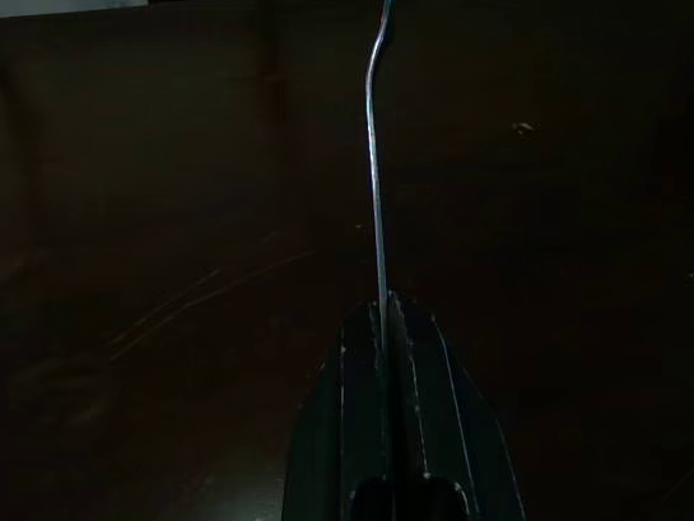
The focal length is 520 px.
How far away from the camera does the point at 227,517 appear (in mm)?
181

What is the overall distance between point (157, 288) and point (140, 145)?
0.501 feet

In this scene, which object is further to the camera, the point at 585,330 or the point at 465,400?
the point at 585,330

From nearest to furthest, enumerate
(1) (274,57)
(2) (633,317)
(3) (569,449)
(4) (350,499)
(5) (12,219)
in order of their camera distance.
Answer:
(4) (350,499)
(3) (569,449)
(2) (633,317)
(5) (12,219)
(1) (274,57)

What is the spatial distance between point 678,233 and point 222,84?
1.159ft

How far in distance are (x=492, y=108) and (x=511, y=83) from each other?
0.164ft

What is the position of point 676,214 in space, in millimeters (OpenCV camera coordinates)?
(185, -26, 290)

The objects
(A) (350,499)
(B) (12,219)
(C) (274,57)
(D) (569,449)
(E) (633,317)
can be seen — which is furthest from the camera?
(C) (274,57)

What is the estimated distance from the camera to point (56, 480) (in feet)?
0.625

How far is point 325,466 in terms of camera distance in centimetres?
7.1

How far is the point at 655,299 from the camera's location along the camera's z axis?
24.5 centimetres

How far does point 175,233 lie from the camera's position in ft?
0.960

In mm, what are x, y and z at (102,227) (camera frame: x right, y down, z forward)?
(-144, -19, 298)

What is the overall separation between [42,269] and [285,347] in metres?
0.146

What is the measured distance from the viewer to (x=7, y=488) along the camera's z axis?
188 millimetres

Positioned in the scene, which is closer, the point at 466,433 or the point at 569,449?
the point at 466,433

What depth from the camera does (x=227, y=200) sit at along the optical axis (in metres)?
0.314

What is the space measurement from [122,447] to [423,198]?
203 mm

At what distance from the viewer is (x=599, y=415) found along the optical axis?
0.202 meters

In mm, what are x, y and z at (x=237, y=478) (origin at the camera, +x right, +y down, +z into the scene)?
(-41, 80, 191)

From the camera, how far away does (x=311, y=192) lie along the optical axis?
316 mm

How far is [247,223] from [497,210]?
0.472 ft

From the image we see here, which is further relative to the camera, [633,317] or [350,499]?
[633,317]
